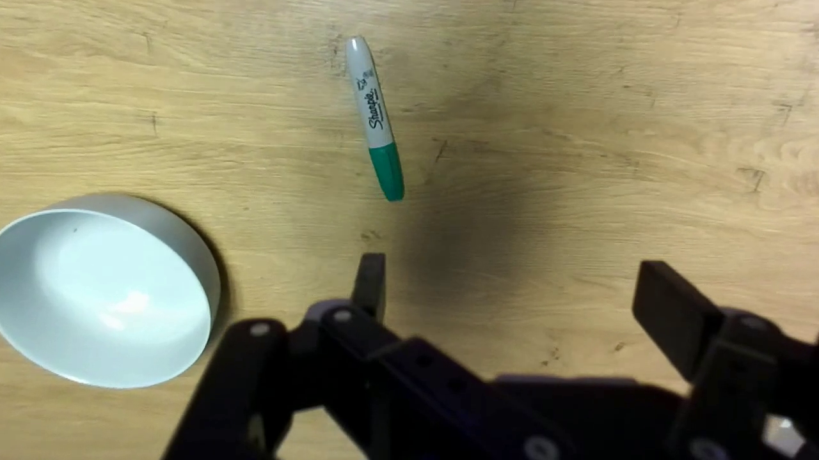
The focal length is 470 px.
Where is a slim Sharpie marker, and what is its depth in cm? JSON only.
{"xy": [359, 58], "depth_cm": 36.5}
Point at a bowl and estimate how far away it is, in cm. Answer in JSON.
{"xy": [109, 272], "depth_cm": 44.6}
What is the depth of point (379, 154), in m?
0.40
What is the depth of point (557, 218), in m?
0.45
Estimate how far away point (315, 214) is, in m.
0.44
